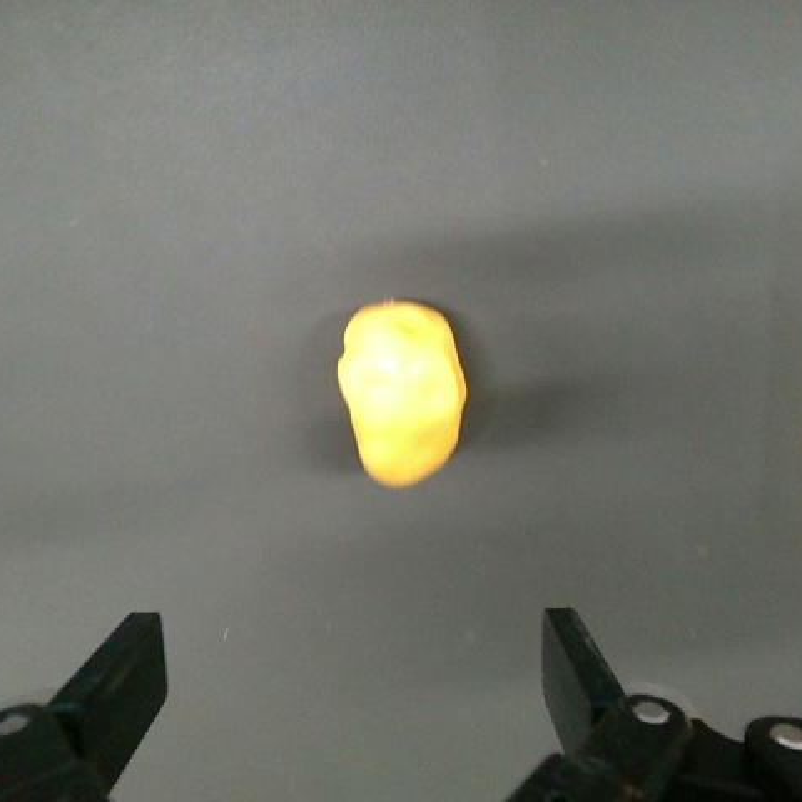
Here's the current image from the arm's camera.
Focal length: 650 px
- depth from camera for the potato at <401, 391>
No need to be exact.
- It's about 31cm away.
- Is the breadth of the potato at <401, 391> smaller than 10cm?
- Yes.
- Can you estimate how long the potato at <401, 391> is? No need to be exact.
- About 9cm.
